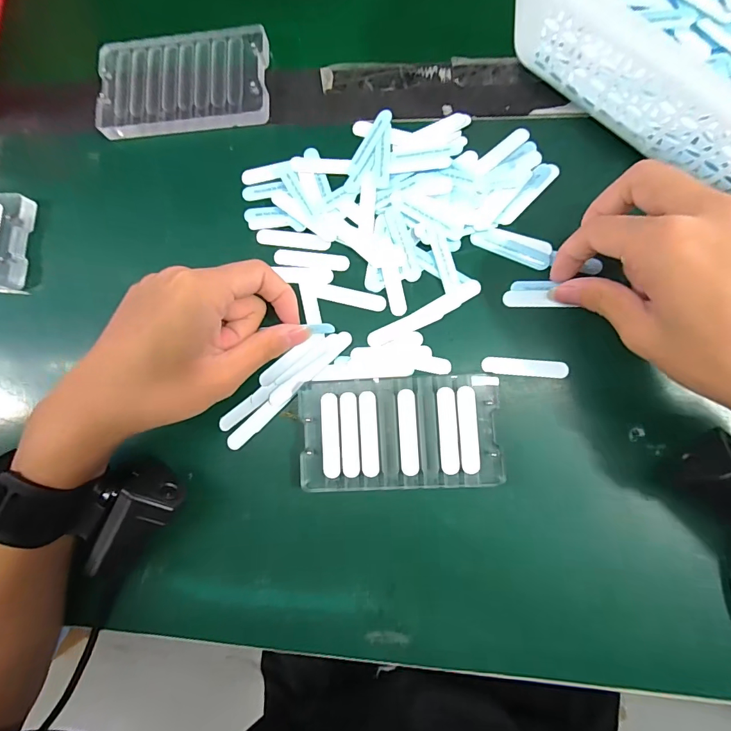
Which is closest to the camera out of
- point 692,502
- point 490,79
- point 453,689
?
point 692,502

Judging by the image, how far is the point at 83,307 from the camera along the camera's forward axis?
29.6 centimetres

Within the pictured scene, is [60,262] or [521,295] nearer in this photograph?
[521,295]

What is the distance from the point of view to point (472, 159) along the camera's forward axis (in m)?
0.267

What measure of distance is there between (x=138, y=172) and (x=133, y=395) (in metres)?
0.187

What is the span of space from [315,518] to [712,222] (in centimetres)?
25.4

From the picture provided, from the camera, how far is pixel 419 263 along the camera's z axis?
0.863 ft

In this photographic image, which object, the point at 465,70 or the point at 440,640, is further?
the point at 465,70

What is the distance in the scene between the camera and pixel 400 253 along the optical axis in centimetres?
26.4

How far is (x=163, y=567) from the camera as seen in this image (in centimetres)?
26.5

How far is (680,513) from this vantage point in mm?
240

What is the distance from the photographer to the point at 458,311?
0.856ft

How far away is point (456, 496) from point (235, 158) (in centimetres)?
27.4

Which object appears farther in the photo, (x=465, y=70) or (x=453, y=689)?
(x=453, y=689)

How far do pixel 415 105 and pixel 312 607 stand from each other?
0.335 metres

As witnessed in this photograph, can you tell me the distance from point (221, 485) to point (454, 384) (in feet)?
0.543

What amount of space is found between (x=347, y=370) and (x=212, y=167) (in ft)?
0.580

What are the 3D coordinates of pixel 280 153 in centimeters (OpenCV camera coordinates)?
(-5.9, -14.8, 28.2)

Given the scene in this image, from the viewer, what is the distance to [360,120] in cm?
27.8

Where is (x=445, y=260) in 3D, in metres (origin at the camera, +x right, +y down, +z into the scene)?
(0.051, -0.067, 0.260)

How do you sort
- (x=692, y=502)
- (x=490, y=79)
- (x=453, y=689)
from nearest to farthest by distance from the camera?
1. (x=692, y=502)
2. (x=490, y=79)
3. (x=453, y=689)

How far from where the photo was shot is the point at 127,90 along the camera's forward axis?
0.948ft

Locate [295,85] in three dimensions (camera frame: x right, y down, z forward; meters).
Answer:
(-0.050, -0.200, 0.288)
